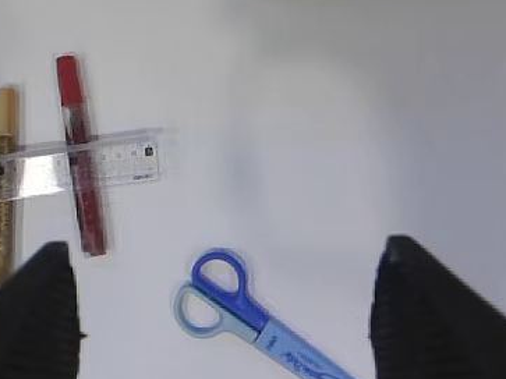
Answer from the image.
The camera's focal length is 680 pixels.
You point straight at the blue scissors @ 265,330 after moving 1.2 inches right and 8.2 inches down.
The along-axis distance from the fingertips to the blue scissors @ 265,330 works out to 8.4 inches.
